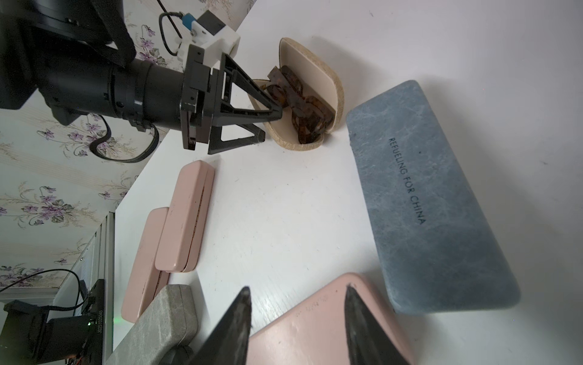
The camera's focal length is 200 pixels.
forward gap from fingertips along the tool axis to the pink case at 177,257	15 cm.
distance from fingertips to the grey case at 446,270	9 cm.
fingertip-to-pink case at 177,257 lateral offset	Left by 16 cm.
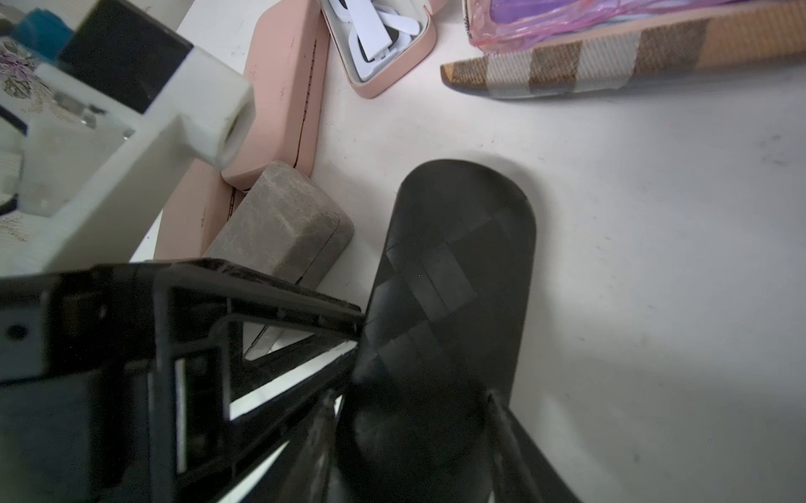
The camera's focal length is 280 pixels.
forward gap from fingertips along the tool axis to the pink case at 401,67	16 cm.
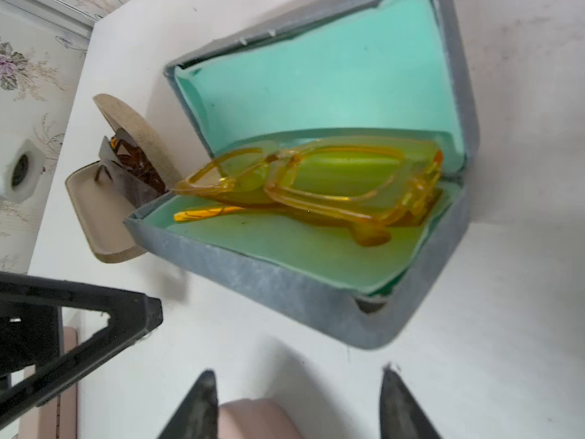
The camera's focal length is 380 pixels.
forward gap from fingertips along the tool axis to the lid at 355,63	8 cm.
